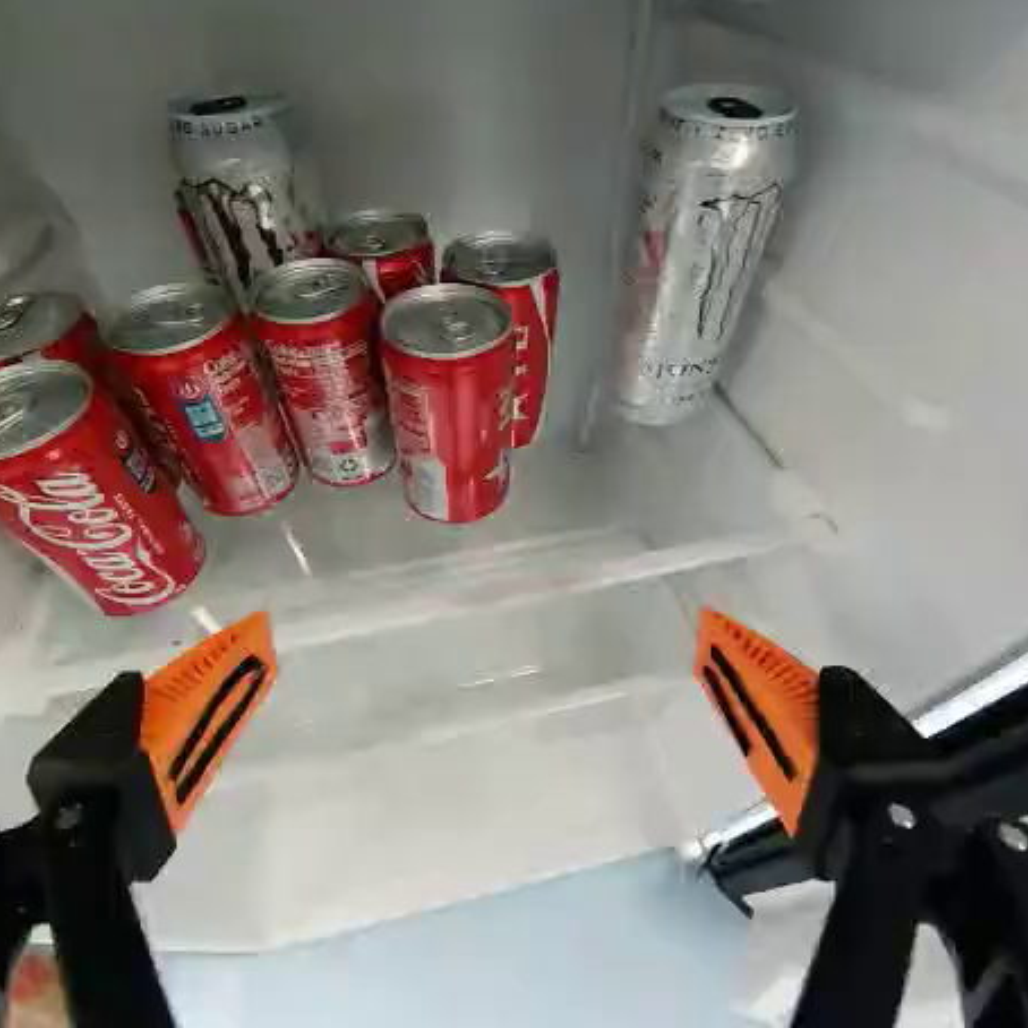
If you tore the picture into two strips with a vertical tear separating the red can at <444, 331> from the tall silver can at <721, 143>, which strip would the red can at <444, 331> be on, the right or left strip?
left
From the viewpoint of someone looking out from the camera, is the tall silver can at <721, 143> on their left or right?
right
